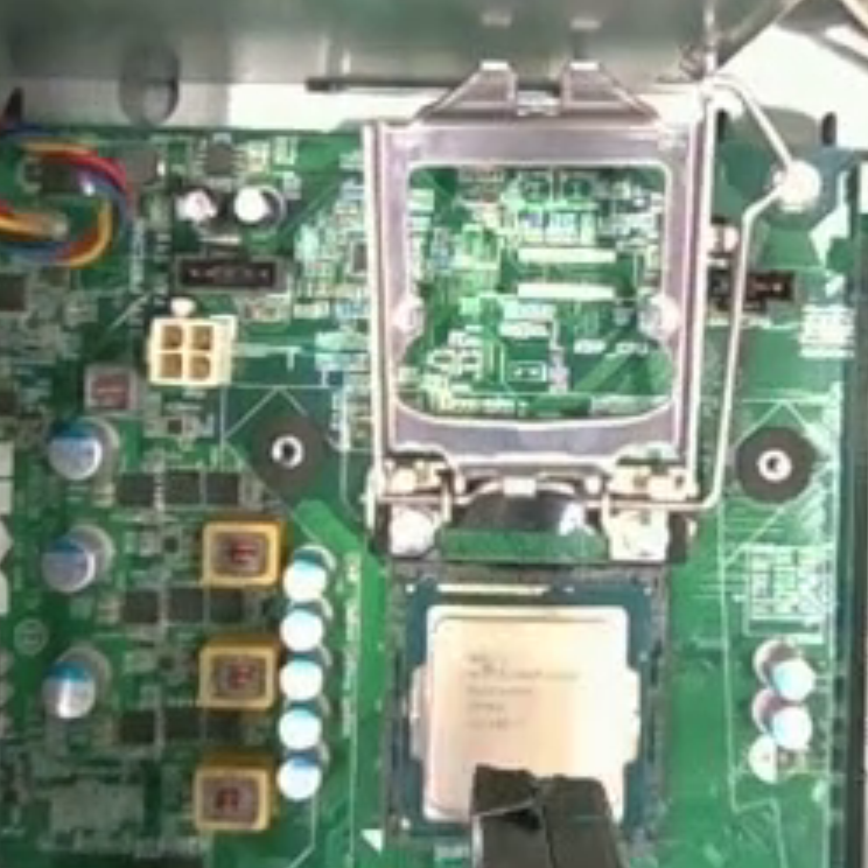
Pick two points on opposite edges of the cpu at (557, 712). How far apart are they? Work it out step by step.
True size ≈ 3.3 cm
Edge pixels: (421, 712), (638, 712)
Apparent size = 638 − 421 = 217 px
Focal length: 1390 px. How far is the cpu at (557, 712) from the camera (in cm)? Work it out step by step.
Distance = focal length × true size ÷ apparent size = 1390 × 3.3 ÷ 217 = 21.1 cm
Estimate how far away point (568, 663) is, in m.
0.208
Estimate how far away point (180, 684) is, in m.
0.214
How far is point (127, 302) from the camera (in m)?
0.214
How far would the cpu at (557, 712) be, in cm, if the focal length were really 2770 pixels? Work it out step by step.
Distance = focal length × true size ÷ apparent size = 2770 × 3.3 ÷ 217 = 42.1 cm
